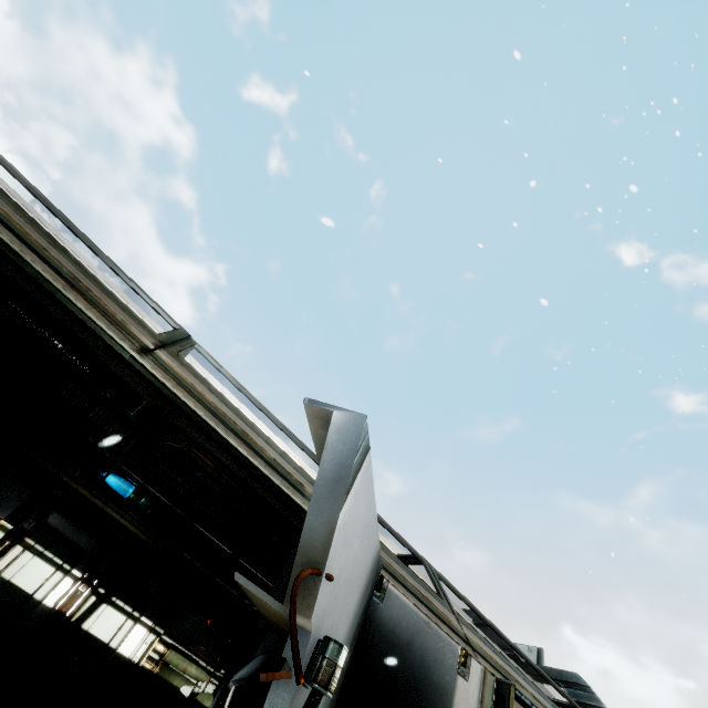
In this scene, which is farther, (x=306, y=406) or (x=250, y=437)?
(x=250, y=437)

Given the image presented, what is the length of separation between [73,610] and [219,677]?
12.4 ft

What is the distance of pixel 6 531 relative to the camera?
697cm

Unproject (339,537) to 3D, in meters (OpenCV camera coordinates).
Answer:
(-0.06, 0.75, 1.44)

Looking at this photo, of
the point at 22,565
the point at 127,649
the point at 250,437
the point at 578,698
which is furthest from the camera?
the point at 127,649

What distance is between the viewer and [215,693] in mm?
8266

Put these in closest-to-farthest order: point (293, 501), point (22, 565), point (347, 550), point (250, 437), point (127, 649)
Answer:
point (347, 550) → point (293, 501) → point (250, 437) → point (22, 565) → point (127, 649)

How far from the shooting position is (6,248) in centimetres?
187

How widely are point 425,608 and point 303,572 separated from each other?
223 centimetres

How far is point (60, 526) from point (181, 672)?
4.29 metres

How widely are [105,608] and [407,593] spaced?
26.6 feet

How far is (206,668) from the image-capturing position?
27.3 feet

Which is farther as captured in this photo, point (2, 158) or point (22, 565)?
point (22, 565)

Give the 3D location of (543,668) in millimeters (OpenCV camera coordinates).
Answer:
(3002, 4980, 5602)

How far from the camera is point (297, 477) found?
2.79 metres

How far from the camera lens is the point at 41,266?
2.03 metres

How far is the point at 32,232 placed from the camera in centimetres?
226

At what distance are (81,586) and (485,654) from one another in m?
8.08

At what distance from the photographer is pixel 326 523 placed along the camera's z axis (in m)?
1.40

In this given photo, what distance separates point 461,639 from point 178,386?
315 cm

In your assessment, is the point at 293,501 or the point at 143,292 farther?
the point at 143,292

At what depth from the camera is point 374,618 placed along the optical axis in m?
2.31

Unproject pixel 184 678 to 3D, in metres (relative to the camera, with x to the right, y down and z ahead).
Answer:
(-3.76, 7.19, 7.84)
